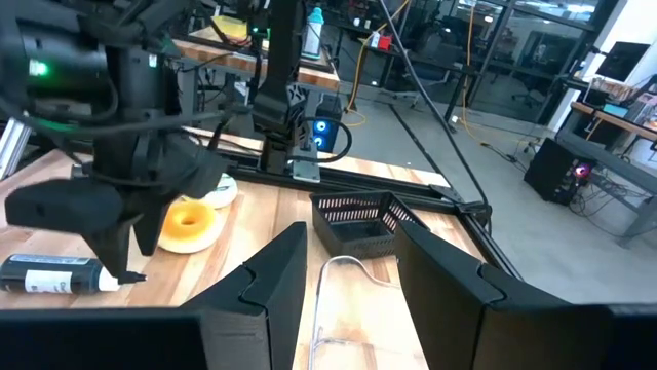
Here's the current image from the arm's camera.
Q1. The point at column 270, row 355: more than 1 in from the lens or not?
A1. Yes.

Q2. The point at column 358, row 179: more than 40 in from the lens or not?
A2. No.

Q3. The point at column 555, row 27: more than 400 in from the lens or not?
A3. No.

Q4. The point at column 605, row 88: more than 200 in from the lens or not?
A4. No.

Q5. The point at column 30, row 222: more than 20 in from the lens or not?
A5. No.

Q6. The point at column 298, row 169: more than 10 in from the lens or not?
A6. Yes.

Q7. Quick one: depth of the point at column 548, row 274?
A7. ~79.6 in.

